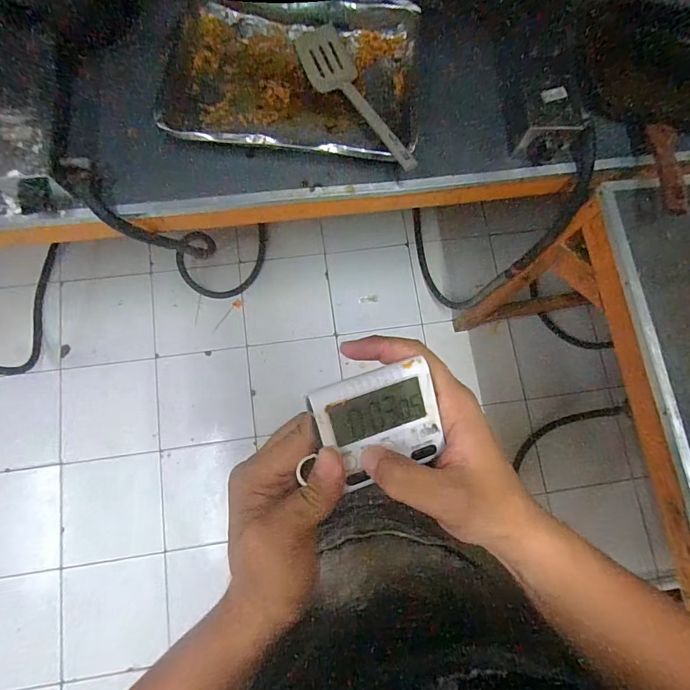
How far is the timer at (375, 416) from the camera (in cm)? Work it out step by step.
Opposite edges: (320, 445), (437, 403)
Physical span ~ 7.2 cm
Span in the image = sqrt((437 - 320)**2 + (445 - 403)**2) = 124 px
Focal length ~ 420 px
Depth = focal length * physical span / span in the image = 420 * 7.2 / 124 = 24.4 cm
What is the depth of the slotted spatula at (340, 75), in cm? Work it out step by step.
Opposite edges: (317, 28), (405, 171)
Physical span ~ 26.1 cm
Span in the image = sqrt((405 - 317)**2 + (171 - 28)**2) = 168 px
Depth = focal length * physical span / span in the image = 420 * 26.1 / 168 = 65.2 cm
